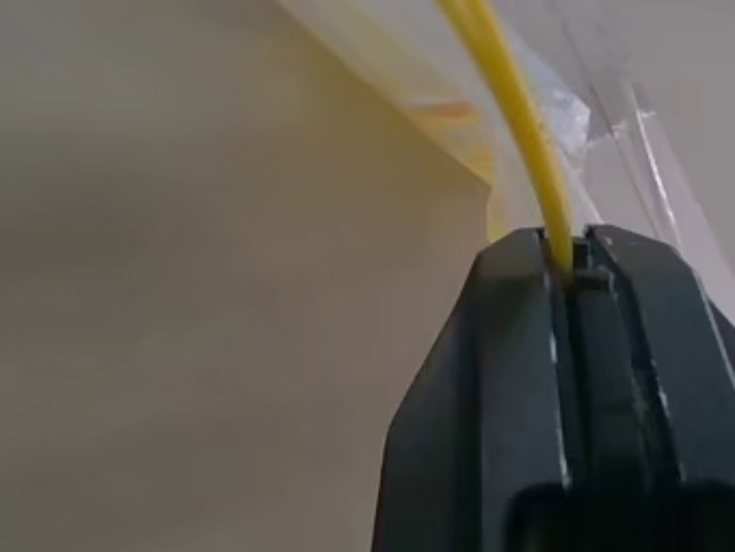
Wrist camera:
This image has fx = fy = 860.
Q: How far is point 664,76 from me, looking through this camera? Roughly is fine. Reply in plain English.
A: The depth is 27 cm.
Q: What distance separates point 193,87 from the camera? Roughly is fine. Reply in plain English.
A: 16 cm.
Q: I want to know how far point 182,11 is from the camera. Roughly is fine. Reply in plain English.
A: That's 16 cm.
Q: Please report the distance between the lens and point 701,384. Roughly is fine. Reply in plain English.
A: Close to 6 cm.
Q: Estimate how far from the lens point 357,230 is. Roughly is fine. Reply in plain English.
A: That's 17 cm.
